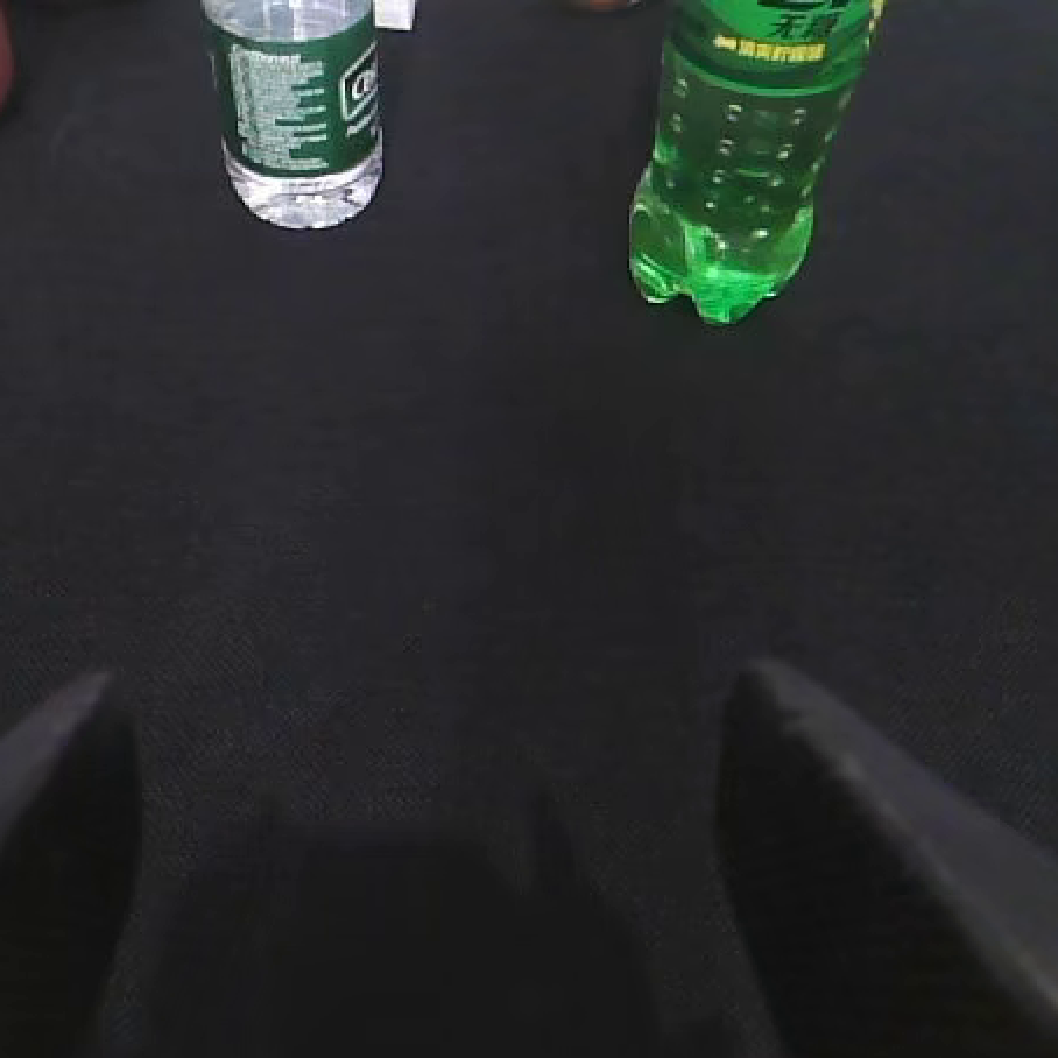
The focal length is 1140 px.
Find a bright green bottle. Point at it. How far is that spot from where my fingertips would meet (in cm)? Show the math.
Where the fingertips would meet: pixel (434, 756), depth ≈ 12.1 cm
Bright green bottle: pixel (749, 145), depth ≈ 28.8 cm
Ahead = object depth - fingertip depth = 28.8 - 12.1 = 16.7 cm
Right of the fingertips ≈ 7.7 cm
Down from the fingertips ≈ -11.8 cm
Distance = √(ahead² + right² + down²) = √(16.7² + 7.7² + (-11.8)²) = 21.8 cm
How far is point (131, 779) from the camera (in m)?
0.119
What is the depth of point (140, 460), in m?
0.310
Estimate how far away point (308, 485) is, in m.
0.304
